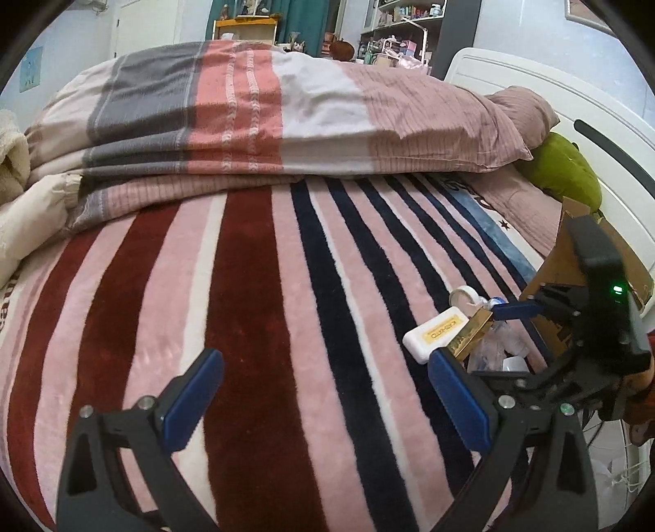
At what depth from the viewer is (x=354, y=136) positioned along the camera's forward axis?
1.272 ft

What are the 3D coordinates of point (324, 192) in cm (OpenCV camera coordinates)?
(-0.2, -15.0, 42.7)

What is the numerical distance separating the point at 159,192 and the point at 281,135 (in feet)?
0.709

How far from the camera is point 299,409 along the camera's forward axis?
174 millimetres

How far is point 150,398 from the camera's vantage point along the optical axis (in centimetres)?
6.5

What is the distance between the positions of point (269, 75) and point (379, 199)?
1.083 feet

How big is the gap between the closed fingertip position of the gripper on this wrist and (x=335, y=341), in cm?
9.6

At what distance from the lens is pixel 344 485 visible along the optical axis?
13.4cm

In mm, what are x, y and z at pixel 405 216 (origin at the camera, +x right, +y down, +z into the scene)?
(136, -104, 408)

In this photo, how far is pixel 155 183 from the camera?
1.012 feet

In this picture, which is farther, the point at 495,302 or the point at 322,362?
the point at 495,302

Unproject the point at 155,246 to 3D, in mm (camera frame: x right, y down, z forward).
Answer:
(-219, -40, 267)

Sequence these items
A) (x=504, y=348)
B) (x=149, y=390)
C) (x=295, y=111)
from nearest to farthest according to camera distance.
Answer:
(x=149, y=390), (x=504, y=348), (x=295, y=111)

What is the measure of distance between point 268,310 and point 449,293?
0.217 meters

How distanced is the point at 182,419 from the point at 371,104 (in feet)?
1.720

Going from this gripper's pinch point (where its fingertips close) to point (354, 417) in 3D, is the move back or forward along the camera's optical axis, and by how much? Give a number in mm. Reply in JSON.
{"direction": "forward", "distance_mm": 45}

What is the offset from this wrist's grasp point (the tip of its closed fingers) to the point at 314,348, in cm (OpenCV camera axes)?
(-1.0, 2.8, 8.4)

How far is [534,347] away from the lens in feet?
0.792

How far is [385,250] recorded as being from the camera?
0.331 m

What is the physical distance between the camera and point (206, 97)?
12.11 inches

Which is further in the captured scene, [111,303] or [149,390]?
[111,303]

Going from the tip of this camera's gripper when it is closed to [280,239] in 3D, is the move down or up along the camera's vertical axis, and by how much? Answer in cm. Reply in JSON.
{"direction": "up", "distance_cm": 8.3}

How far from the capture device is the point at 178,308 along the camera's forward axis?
215 mm

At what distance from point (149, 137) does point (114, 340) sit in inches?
12.23

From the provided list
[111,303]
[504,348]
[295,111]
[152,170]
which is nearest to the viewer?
[111,303]

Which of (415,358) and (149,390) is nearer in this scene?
(149,390)

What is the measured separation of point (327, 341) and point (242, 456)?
0.410 ft
